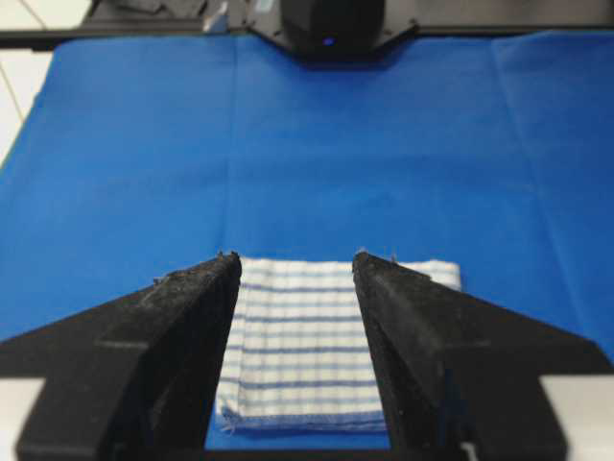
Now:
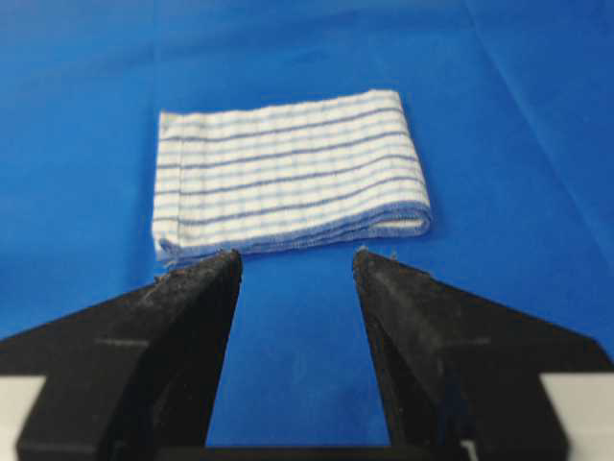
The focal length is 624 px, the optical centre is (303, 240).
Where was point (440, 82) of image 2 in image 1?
[499, 254]
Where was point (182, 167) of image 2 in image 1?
[247, 319]
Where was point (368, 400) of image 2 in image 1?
out of view
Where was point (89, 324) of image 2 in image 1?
on the gripper
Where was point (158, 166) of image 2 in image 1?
hidden
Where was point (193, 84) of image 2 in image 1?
[262, 217]
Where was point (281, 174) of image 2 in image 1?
[339, 342]
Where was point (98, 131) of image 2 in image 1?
[169, 257]
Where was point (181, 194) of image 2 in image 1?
[244, 351]
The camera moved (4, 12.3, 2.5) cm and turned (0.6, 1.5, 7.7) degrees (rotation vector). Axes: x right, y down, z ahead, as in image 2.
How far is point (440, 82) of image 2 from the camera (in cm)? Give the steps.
In image 1: (499, 254)
Lens distortion: small
With the camera's turn undone = (499, 254) rotated by (-0.6, -1.5, -7.7) degrees = (482, 235)
Shift in y = 235 - 82 = 153 px
Pixels from centre = 235 - 240 = -5 px
Depth = (focal length × move down - pixels from centre × move ahead) / shift = (624 × 12.3 - (-5) × 2.5) / 153 = (7675.2 - (-12.5)) / 153 = 7687.7 / 153 = 50.2 cm
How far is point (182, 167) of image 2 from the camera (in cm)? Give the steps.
In image 1: (247, 319)
Lens distortion: small
With the camera's turn undone = (247, 319) rotated by (-0.6, -1.5, -7.7) degrees = (242, 334)
Shift in y = 334 - 167 = 167 px
Pixels from centre = 334 - 240 = 94 px
Depth = (focal length × move down - pixels from centre × move ahead) / shift = (624 × 12.3 - 94 × 2.5) / 167 = (7675.2 - 235) / 167 = 7440.2 / 167 = 44.6 cm
